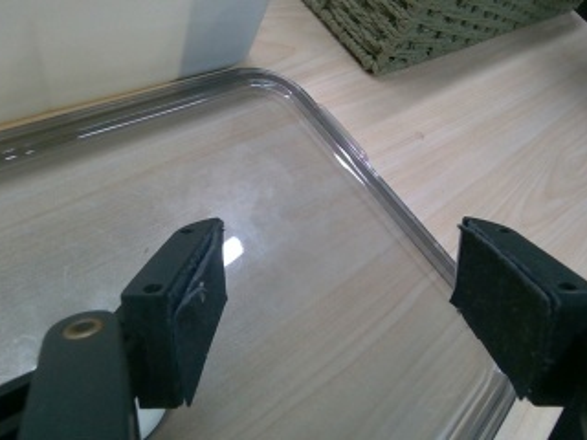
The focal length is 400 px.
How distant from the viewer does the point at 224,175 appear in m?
0.179

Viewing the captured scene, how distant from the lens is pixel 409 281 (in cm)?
18.5

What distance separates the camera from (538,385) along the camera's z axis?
7.1 cm

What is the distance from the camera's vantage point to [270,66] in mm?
227

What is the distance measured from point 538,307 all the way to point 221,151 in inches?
5.75

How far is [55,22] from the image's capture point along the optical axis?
13.0cm

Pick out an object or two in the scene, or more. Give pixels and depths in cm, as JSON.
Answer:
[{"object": "basket", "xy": [426, 32], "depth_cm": 24.8}]

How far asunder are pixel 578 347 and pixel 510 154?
234mm

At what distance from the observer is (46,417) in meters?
0.050

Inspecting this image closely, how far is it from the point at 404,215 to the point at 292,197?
6.0 cm

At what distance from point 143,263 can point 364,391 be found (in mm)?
96

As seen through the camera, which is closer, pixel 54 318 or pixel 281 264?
pixel 54 318

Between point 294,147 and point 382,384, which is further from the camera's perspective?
point 294,147

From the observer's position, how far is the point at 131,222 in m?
0.154

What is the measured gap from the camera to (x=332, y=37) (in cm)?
26.1

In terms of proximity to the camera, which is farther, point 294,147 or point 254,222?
point 294,147

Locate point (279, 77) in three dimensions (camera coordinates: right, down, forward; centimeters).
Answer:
(-0.8, -7.9, 22.1)

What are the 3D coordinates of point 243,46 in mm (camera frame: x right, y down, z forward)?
(-25, -88, 202)
